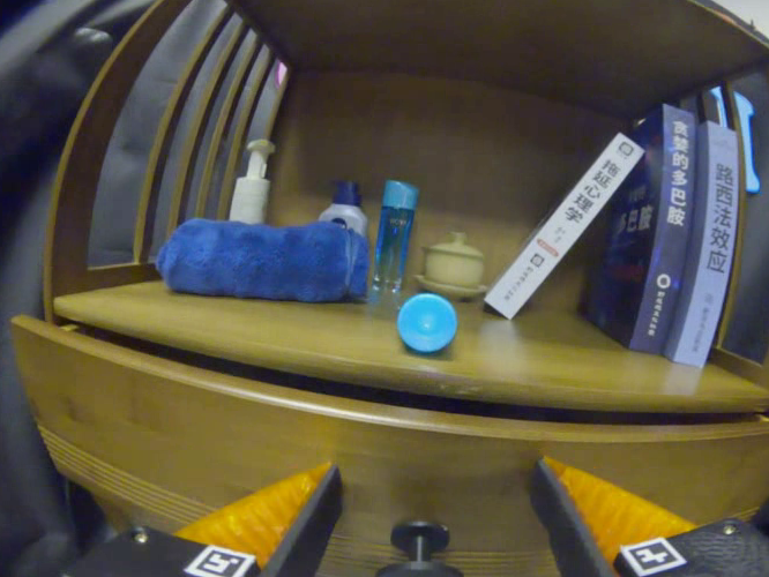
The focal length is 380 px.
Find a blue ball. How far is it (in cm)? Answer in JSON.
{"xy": [427, 322], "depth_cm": 20.3}
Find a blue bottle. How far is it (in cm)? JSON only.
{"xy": [395, 234], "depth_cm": 40.5}
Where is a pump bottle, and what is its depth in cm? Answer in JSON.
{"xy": [252, 185], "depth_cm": 37.3}
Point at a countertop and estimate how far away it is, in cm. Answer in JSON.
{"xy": [335, 341], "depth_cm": 20.4}
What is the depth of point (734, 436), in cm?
15.3
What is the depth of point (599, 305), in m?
0.396
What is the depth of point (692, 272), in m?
0.258
